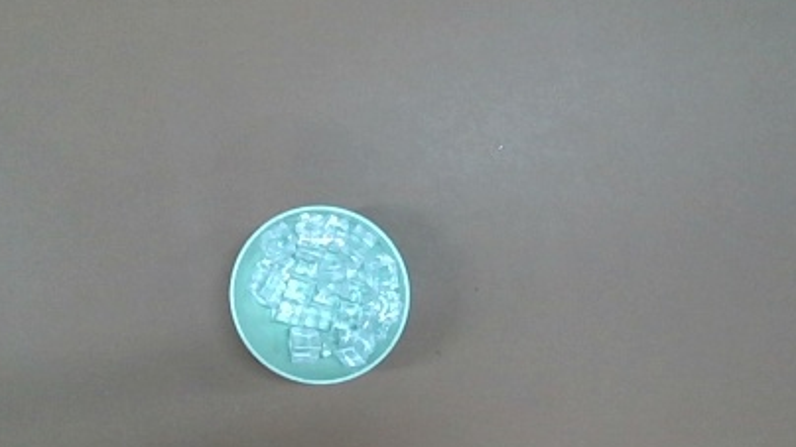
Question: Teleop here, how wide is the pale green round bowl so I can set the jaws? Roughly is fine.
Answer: About 14 cm across.

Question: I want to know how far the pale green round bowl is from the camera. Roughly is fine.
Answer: The pale green round bowl sits about 58 cm away.

